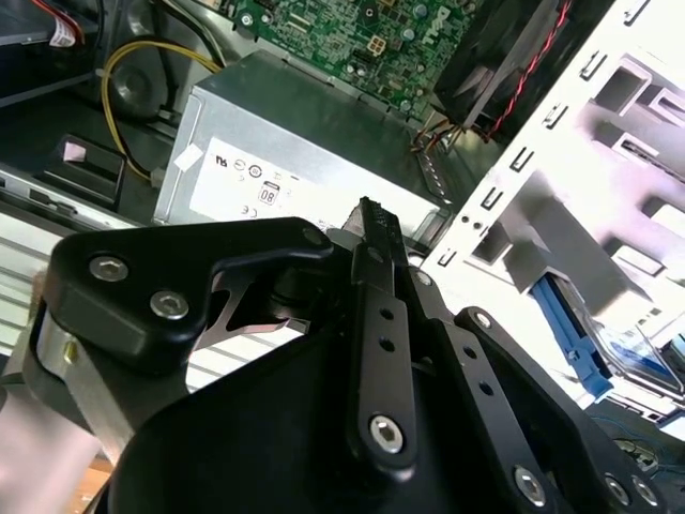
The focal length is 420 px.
> Out of point (142, 402) and point (236, 51), which is closer in?
[A] point (142, 402) [B] point (236, 51)
A
> What is the distance between the camera and point (531, 464)?
[A] 31 millimetres [B] 67 millimetres
B
> Compute the depth difference, point (653, 124) minus point (180, 282).
[A] 255 millimetres [B] 119 millimetres
A
> Is point (604, 148) more than 240 millimetres from where the picture was taken?
[A] Yes [B] No
A
